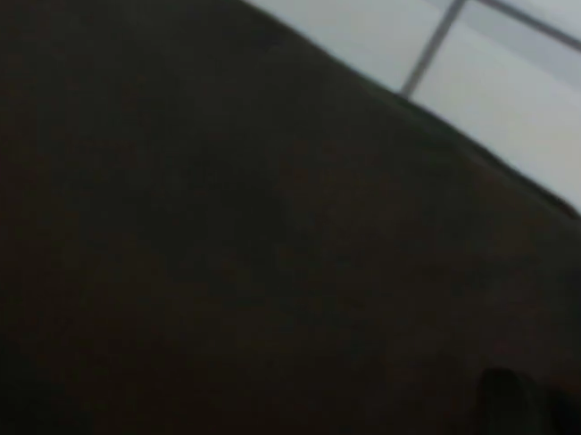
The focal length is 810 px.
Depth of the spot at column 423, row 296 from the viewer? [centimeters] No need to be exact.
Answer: Around 14 cm.
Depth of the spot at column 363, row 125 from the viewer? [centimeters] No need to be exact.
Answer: Around 15 cm.
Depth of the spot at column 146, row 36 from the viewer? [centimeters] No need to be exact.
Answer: Around 16 cm.
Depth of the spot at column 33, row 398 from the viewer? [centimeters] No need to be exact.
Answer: Around 14 cm.
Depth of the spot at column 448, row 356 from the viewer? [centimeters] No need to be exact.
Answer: Around 14 cm.
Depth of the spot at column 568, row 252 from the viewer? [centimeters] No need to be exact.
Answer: Around 14 cm.
